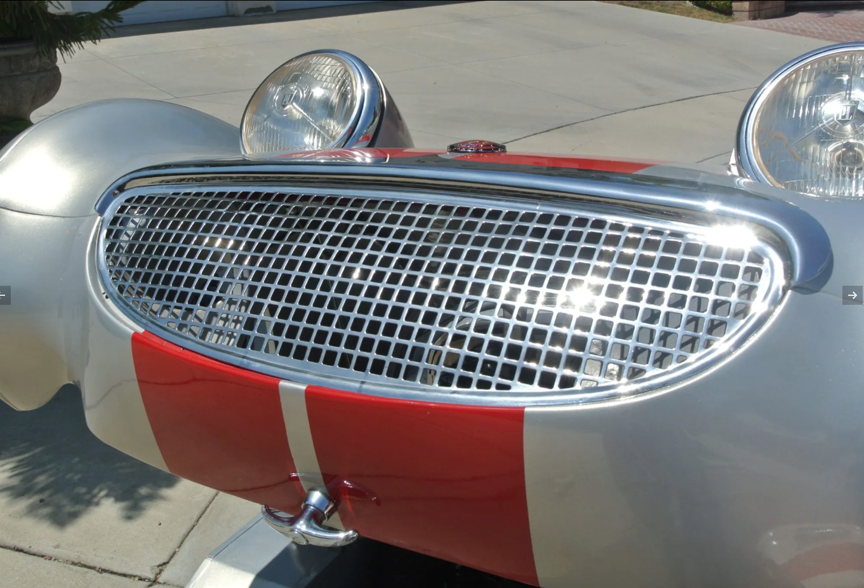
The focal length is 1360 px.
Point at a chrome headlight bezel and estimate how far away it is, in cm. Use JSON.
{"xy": [359, 115], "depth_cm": 168.2}
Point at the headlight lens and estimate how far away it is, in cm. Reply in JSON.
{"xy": [313, 106], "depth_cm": 171.1}
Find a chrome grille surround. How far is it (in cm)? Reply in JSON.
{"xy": [435, 288], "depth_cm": 123.1}
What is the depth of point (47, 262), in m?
1.523
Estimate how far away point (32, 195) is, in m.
1.578
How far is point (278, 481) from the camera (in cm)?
129.7
